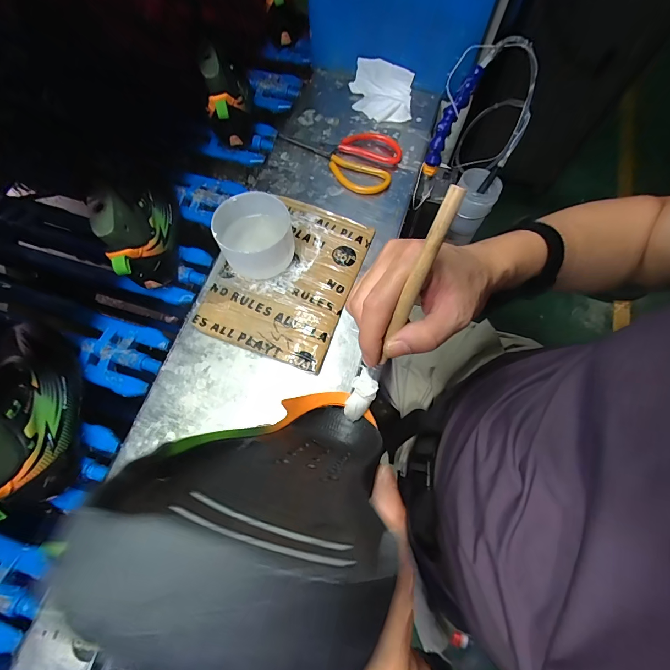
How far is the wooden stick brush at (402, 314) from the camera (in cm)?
23.8
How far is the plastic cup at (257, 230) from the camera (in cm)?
44.8
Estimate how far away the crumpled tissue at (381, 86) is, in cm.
60.0
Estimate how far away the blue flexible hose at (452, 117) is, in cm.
51.1
